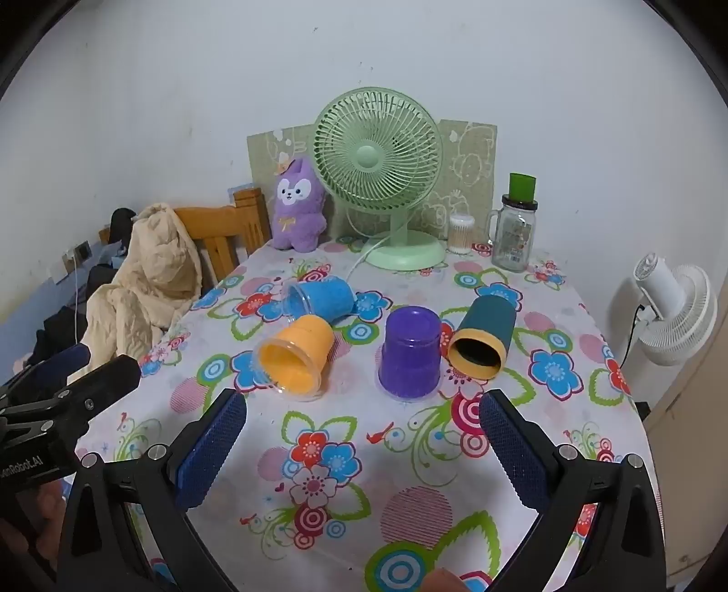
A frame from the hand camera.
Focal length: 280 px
Prompt: Between the beige coat and the image centre, which has the larger pixel x-coordinate, the centre or the object?
Response: the centre

Prompt: If the purple plush toy were used as a stand-in for the size of the purple cup at pixel (408, 373), would that overestimate or underestimate the size of the purple cup at pixel (408, 373)?
Response: overestimate

Prompt: Tracing a straight line with your finger from the purple cup at pixel (408, 373) toward the beige coat, do you move right or left?
Response: left

Prompt: Scanning the photo from top to bottom, which of the green desk fan or the purple cup at pixel (408, 373) would you reach last?
Response: the purple cup

Prompt: Does `assert z(the green desk fan) >= z(the beige coat)` pass, with z the distance along the camera's optical axis?
Response: no

